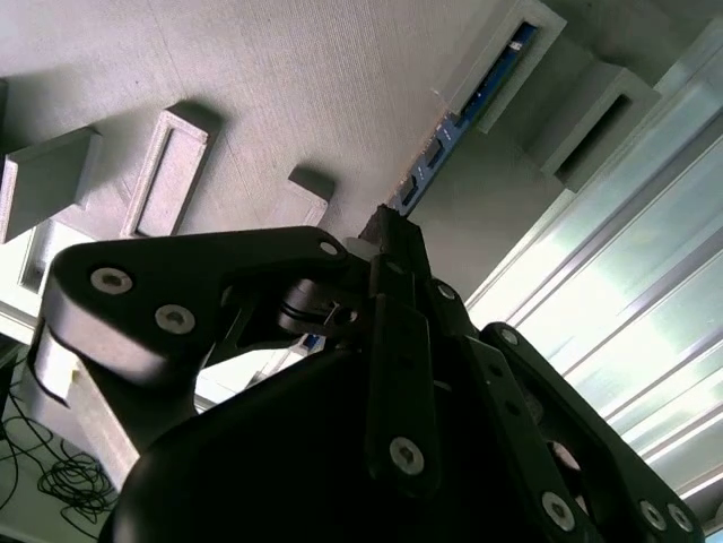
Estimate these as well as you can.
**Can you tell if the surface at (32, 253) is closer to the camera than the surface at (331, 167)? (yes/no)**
No.

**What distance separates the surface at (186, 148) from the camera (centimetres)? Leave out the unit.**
15.7

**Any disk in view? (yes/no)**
No.

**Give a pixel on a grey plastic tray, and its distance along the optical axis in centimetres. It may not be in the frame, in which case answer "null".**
(170, 179), 16.3 cm

